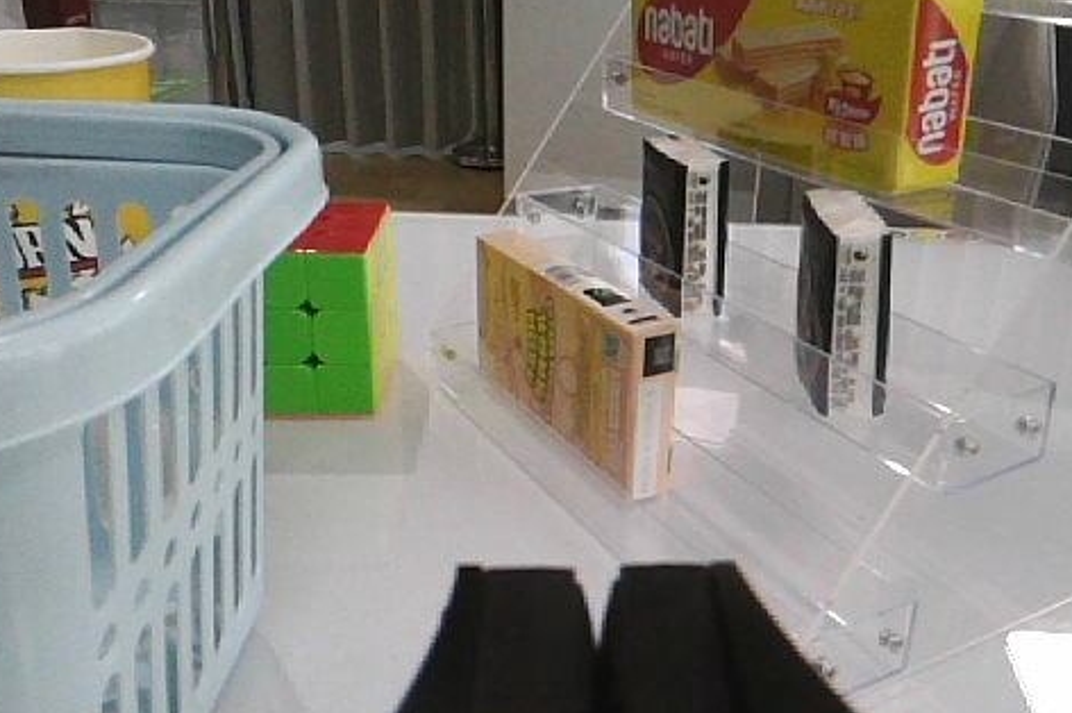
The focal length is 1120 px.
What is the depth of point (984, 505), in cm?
51.9
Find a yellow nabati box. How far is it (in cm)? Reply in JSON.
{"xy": [800, 44], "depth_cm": 48.2}
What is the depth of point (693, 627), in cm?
10.3
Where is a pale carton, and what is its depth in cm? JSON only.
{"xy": [580, 362], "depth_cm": 51.6}
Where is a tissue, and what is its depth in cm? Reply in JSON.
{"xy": [846, 305], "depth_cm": 41.0}
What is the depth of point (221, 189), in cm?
30.6
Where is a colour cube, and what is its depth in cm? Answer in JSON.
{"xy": [330, 309], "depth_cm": 55.7}
